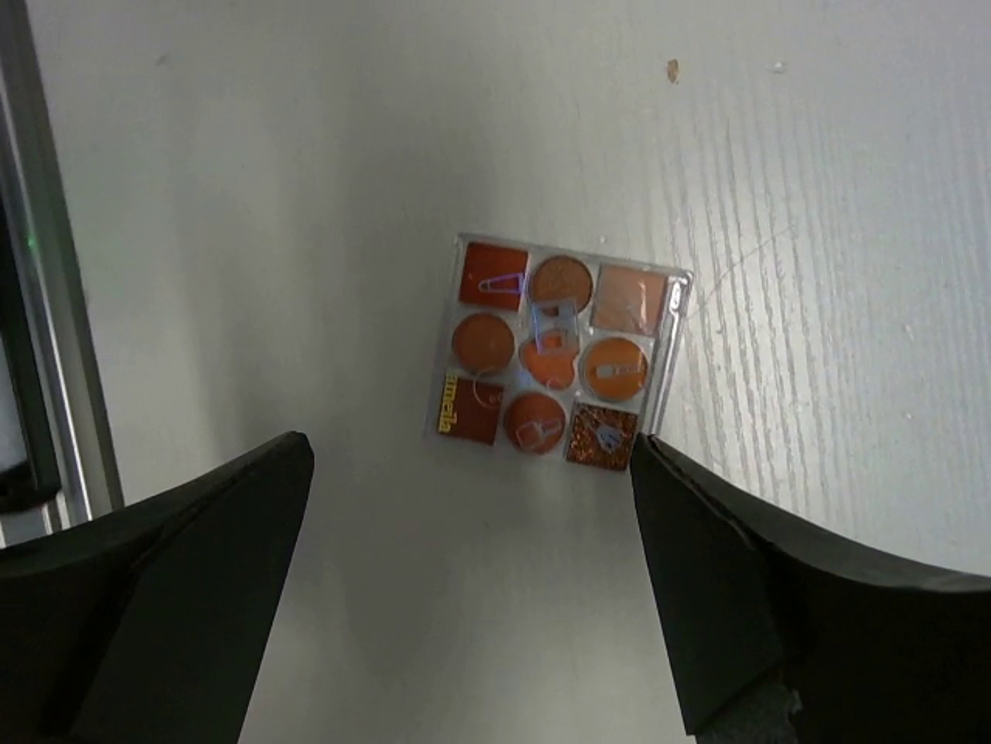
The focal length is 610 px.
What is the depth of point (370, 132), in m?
0.191
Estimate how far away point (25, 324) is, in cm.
21.2
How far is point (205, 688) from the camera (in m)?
0.097
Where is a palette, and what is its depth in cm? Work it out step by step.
Position in the image: (559, 340)
Edge pixels: (442, 334), (669, 374)
Apparent size = √((669 − 442)² + (374 − 334)²) = 230 px
True size ≈ 7.2 cm
Depth = focal length × true size / apparent size = 610 × 7.2 / 230 = 19.1 cm
